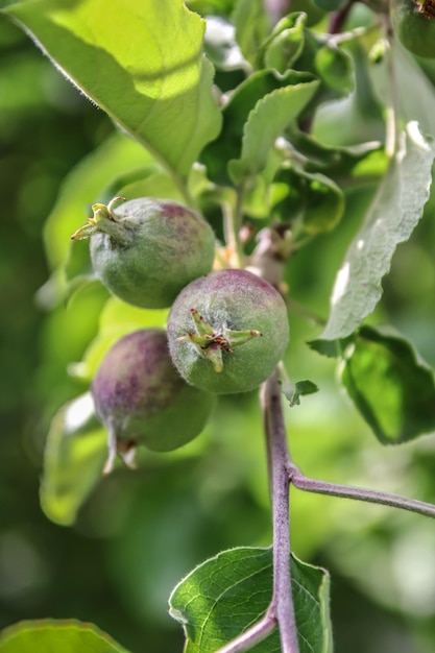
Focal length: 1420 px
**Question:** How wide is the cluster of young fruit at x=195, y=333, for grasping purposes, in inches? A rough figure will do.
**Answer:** 2 inches

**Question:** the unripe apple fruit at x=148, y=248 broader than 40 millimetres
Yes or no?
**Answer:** no

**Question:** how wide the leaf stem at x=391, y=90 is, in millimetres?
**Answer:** 2 millimetres

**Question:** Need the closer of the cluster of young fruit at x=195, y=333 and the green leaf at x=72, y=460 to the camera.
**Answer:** the cluster of young fruit

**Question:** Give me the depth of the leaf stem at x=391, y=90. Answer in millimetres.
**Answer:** 326 millimetres

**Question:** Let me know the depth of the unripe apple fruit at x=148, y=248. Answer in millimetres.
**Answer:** 280 millimetres

